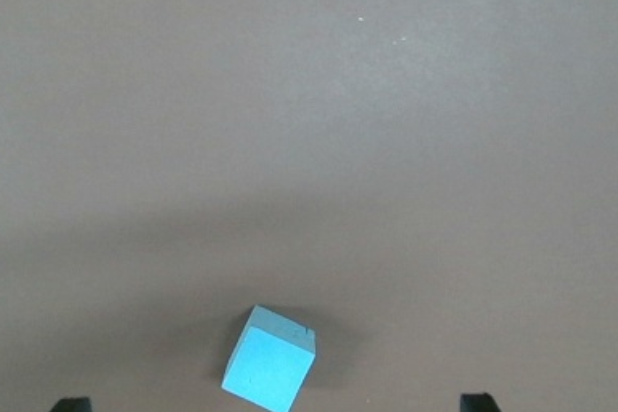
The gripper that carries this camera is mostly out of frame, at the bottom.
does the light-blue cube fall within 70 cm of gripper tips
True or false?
True.
